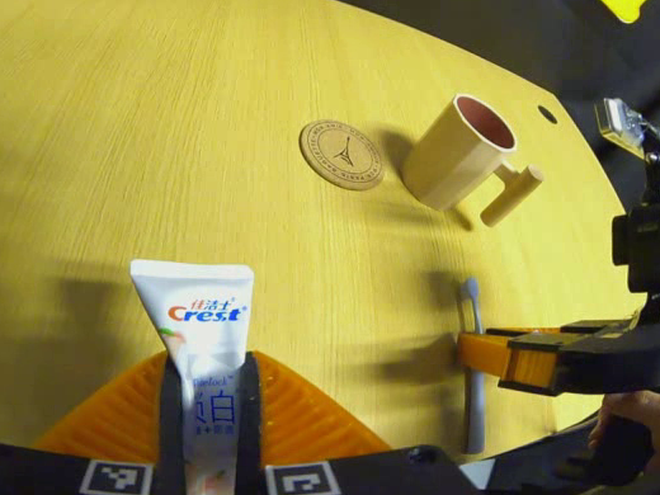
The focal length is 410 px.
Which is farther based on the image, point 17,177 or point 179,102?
point 179,102

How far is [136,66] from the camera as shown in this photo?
32.8 cm

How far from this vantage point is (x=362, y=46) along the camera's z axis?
0.54 meters

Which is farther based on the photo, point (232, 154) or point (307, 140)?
point (307, 140)

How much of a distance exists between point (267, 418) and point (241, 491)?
0.03m

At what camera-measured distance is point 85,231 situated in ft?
0.77

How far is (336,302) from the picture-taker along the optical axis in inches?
11.86

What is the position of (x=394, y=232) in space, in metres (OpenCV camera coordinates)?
(0.058, -0.013, 0.364)

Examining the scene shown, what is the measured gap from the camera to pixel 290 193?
33.3 cm

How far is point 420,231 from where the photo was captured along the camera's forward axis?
1.250ft

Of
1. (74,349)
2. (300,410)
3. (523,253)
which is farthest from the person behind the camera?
(523,253)

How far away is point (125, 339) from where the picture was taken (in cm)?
21.7

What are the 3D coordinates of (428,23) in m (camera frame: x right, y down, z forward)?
(0.214, -0.449, 0.640)

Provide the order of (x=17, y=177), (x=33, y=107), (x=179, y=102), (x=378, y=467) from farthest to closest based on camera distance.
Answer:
(x=179, y=102) → (x=33, y=107) → (x=17, y=177) → (x=378, y=467)

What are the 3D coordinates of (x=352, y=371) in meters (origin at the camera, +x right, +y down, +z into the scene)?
(0.020, 0.100, 0.280)

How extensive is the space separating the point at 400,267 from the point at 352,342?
0.298 ft

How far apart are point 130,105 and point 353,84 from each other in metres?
0.28

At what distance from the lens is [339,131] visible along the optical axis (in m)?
0.40

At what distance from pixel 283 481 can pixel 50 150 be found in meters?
0.30

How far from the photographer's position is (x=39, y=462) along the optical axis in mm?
60

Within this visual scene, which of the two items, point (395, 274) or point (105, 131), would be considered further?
point (395, 274)

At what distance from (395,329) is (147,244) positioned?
199 millimetres

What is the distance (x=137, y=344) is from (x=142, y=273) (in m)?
0.14
